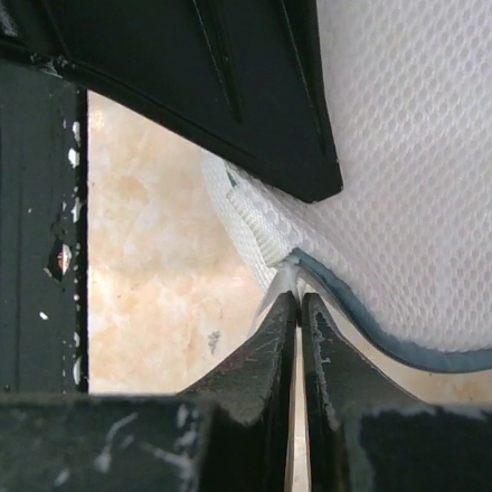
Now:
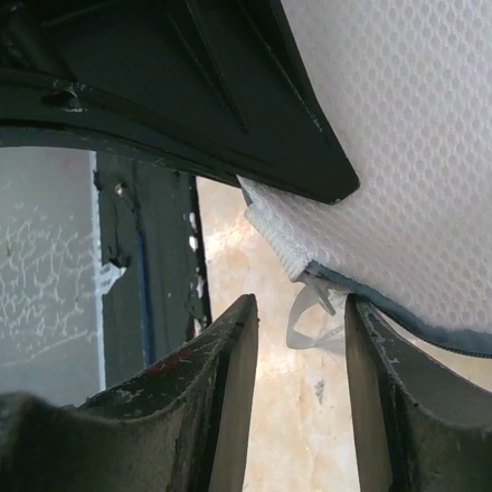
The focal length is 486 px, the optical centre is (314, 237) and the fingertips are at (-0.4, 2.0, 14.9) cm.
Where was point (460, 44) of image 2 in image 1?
[474, 73]
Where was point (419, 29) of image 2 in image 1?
[443, 44]
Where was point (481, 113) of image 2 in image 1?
[469, 144]
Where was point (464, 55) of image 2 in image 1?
[474, 85]
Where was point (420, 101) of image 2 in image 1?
[422, 117]
